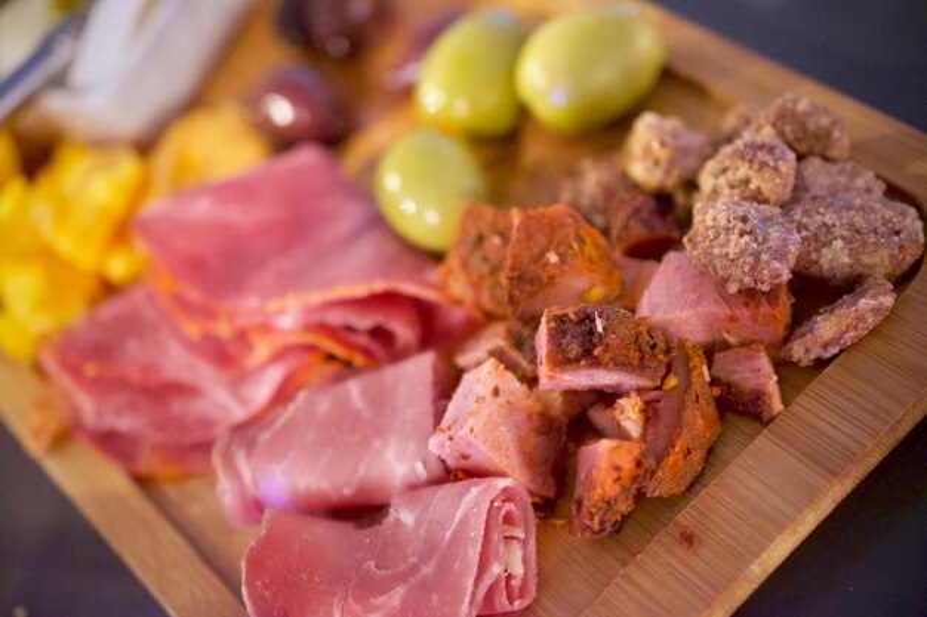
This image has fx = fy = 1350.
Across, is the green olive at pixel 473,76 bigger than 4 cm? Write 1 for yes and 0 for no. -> 0
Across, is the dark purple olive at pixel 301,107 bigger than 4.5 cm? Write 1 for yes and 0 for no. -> 0
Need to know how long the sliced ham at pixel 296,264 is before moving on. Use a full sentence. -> Tip to tip, the sliced ham at pixel 296,264 measures about 7.9 cm.
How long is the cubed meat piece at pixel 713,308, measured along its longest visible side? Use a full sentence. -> Judging from the image, the cubed meat piece at pixel 713,308 is about 2.7 cm long.
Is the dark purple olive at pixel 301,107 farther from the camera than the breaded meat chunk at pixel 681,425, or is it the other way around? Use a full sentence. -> Of the dark purple olive at pixel 301,107 and the breaded meat chunk at pixel 681,425, the one with the larger depth is the dark purple olive.
